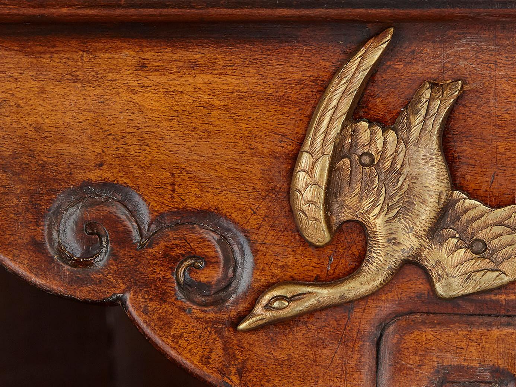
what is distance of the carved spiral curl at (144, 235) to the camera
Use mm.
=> 231 millimetres
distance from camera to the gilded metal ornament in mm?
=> 228 millimetres
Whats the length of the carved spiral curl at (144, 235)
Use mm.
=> 42 millimetres
